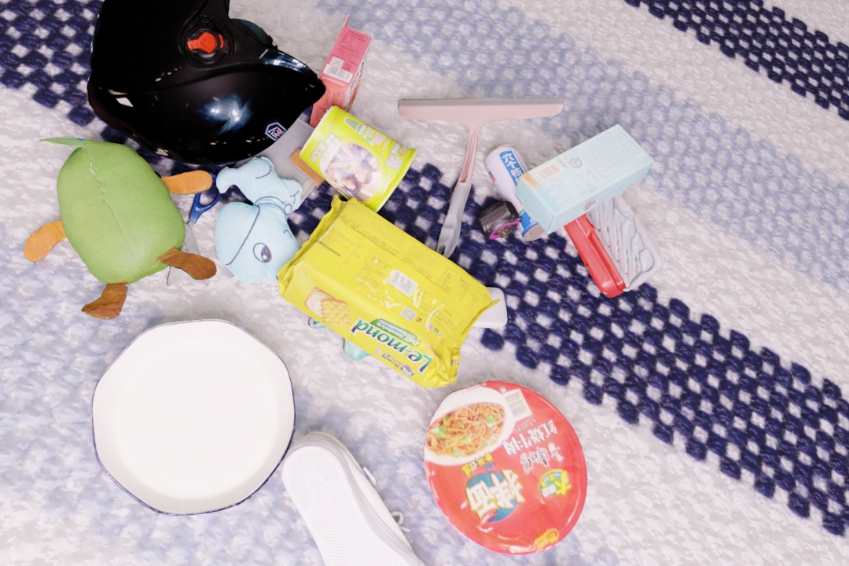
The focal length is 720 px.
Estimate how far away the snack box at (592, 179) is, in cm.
96.6
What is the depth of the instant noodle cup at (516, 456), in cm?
81.7
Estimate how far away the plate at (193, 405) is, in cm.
75.9
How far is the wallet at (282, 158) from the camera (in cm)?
95.9
